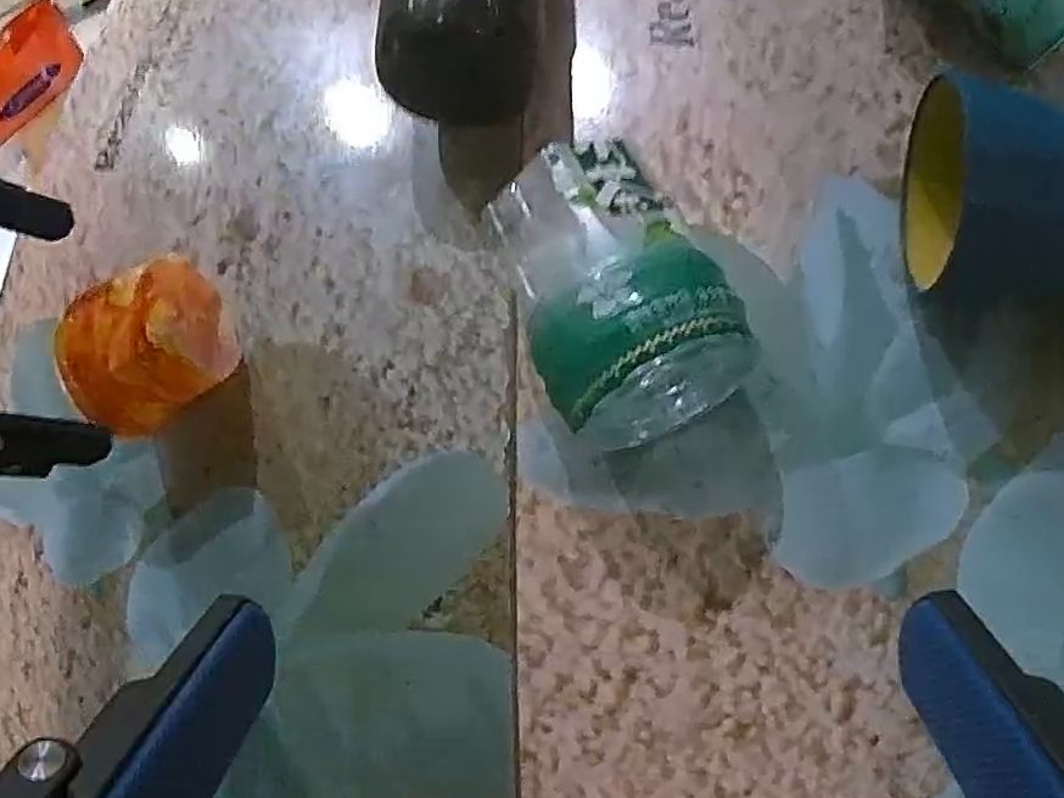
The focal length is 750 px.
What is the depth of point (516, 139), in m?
0.298
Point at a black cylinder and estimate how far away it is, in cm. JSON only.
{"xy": [459, 37], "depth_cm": 25.2}
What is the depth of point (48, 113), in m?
0.673
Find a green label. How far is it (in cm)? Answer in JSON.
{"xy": [668, 296], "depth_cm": 19.6}
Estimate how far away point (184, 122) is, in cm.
34.4
